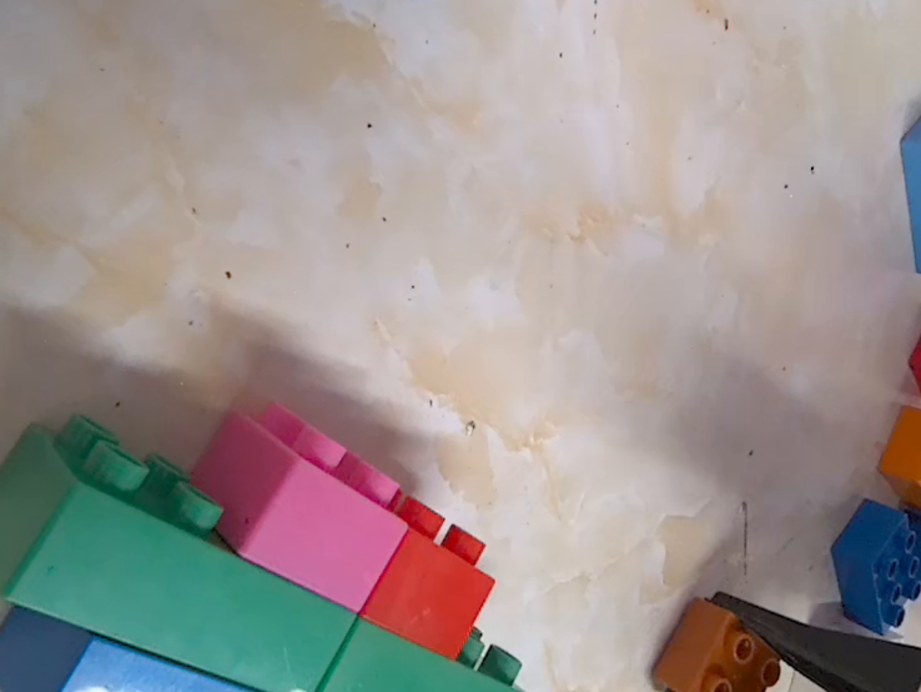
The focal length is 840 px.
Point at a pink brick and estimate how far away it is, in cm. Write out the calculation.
Pixel: (305, 500)
Opposite edges: (208, 446), (388, 561)
Apparent span = √((388 - 208)² + (561 - 446)²) = 214 px
Actual span ≈ 4.2 cm
Distance from the camera = focal length · actual span / apparent span = 840 · 4.2 / 214 = 16.5 cm
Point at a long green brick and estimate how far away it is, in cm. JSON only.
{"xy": [89, 526], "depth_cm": 13.0}
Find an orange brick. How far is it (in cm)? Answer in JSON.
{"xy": [721, 667], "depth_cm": 28.8}
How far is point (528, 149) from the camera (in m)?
0.21
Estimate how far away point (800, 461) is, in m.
0.34
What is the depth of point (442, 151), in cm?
19.5
